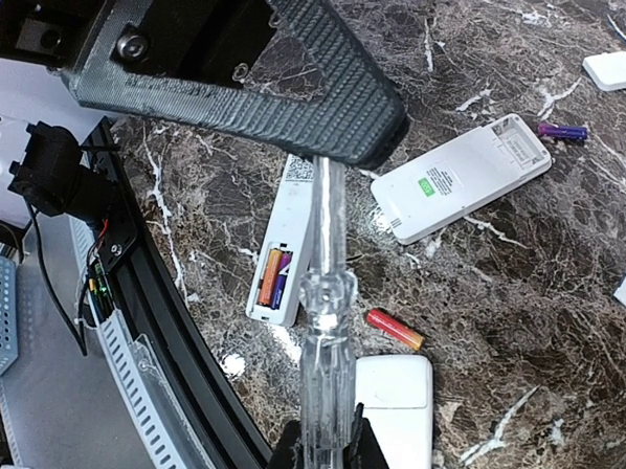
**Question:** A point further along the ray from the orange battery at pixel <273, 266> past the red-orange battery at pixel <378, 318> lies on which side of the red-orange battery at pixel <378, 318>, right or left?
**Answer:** right

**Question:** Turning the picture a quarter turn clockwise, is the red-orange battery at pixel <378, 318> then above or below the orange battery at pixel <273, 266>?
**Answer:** below

